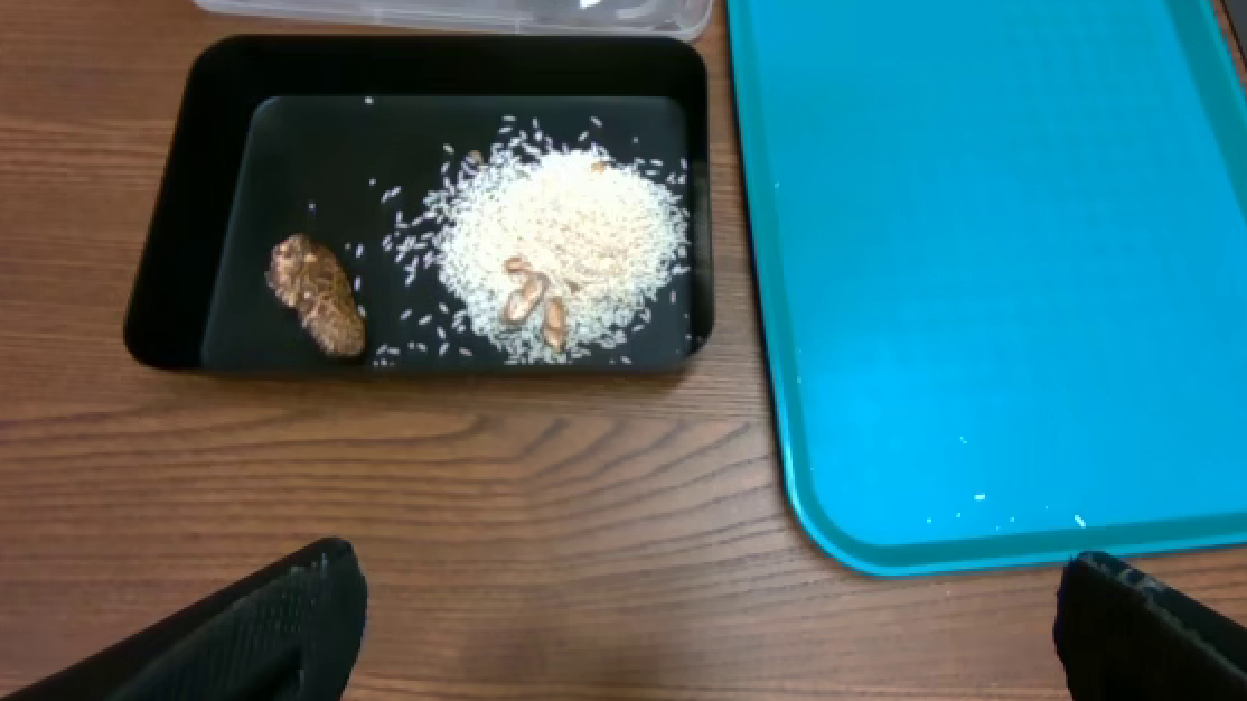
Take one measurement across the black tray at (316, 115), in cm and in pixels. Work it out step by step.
Real size ≈ 17.9 cm
Opposite edges: (419, 36), (419, 370)
Apparent size = 370 − 36 = 334 px
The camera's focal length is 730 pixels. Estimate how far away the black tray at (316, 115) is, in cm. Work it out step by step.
Depth = focal length × real size ÷ apparent size = 730 × 17.9 ÷ 334 = 39.1 cm
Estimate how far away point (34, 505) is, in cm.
33.7
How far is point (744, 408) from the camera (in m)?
0.370
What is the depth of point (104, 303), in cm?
37.0
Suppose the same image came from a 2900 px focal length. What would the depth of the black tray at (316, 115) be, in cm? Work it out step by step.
Depth = focal length × real size ÷ apparent size = 2900 × 17.9 ÷ 334 = 155.4 cm
